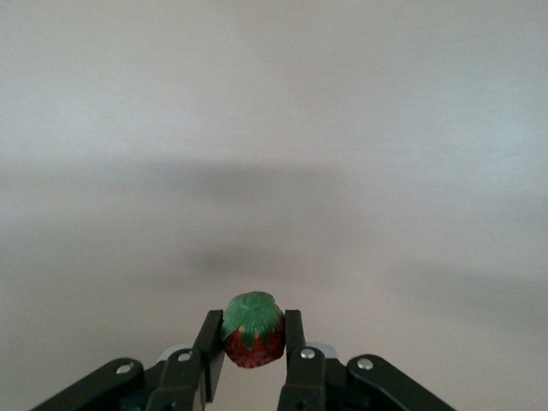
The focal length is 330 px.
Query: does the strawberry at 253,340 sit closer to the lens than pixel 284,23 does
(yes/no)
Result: yes
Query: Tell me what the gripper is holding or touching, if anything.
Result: The gripper is holding a strawberry with a green top between its two fingers.
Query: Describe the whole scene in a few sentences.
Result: A black two-fingered gripper reaches in from the bottom of the picture with a red and green toy-like strawberry between its fingertips. Behind it is a plain, pale grey surface with soft, blurry shadows and faint reflections. No other objects are in view.
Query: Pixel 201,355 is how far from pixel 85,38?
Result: approx. 32cm
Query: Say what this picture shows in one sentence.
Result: The picture shows a black robotic gripper pinching a red and green strawberry in front of a plain, light grey surface.
